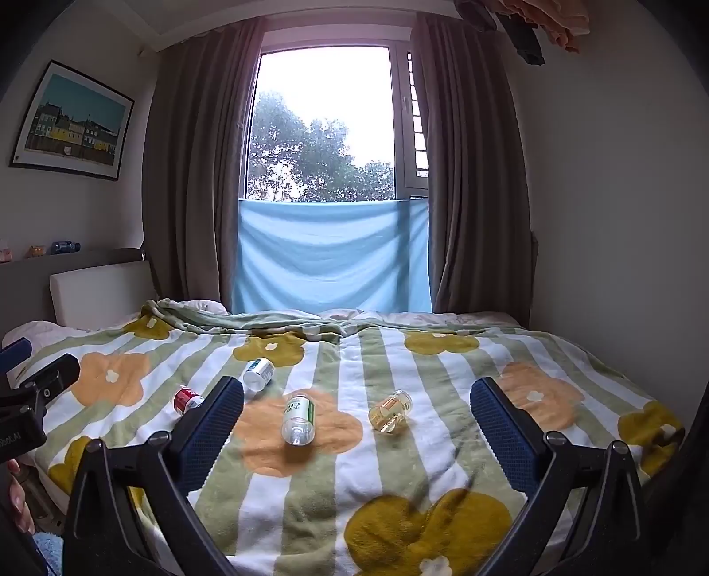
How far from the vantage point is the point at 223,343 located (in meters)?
0.86

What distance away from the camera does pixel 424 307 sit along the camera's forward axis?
4.966 feet

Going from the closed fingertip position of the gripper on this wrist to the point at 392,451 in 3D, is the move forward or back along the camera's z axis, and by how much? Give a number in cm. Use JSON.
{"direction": "forward", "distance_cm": 28.4}

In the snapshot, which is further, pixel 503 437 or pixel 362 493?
pixel 362 493

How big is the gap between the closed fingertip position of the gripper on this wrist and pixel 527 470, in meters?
0.09

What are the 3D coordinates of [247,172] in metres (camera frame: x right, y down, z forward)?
(-0.632, -0.746, 1.363)

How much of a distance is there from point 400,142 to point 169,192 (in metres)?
1.34

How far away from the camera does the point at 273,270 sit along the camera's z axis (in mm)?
1449

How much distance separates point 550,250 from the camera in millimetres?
1086

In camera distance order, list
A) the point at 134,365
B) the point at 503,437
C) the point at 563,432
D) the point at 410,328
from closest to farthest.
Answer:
1. the point at 503,437
2. the point at 563,432
3. the point at 134,365
4. the point at 410,328

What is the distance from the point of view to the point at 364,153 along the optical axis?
1.41 metres

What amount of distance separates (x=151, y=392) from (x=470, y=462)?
75.0cm

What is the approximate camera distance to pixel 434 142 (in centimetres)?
121.1

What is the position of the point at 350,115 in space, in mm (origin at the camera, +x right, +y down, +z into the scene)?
(-36, -1110, 1352)

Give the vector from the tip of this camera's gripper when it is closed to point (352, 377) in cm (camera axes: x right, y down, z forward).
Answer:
(-1.0, 16.4, 56.9)

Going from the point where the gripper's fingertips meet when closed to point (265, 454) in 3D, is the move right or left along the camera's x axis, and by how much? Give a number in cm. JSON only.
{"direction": "left", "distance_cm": 16.2}

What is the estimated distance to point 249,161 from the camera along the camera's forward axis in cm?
135.4

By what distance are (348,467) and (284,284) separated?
1.21 meters

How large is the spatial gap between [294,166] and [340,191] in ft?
1.01

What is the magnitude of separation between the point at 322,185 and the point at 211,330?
970 mm

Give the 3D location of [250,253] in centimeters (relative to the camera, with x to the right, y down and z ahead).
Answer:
(-59.4, -26.8, 142.5)

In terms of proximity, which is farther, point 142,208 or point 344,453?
point 142,208

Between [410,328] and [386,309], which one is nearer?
[410,328]

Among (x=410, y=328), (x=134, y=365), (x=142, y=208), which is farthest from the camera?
(x=142, y=208)

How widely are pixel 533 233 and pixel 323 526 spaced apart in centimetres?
154.1

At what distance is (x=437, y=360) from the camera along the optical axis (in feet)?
2.36

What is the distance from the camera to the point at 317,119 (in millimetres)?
1342
